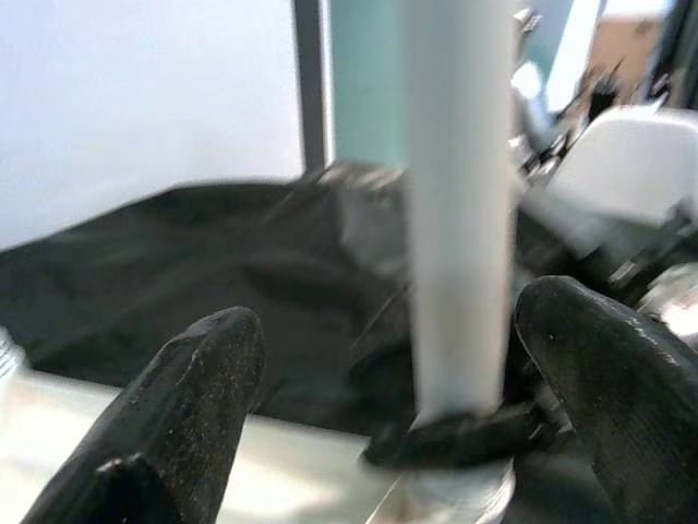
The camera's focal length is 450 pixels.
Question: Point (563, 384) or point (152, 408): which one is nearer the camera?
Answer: point (152, 408)

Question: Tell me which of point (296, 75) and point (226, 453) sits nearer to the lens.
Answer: point (226, 453)

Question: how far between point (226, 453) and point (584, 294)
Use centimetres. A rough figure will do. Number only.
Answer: 7

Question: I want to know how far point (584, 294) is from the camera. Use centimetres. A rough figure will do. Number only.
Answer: 9

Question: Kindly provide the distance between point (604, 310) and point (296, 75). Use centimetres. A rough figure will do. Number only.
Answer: 84

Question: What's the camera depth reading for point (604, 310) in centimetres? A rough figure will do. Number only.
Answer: 8

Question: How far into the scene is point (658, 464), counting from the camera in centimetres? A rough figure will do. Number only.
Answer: 6

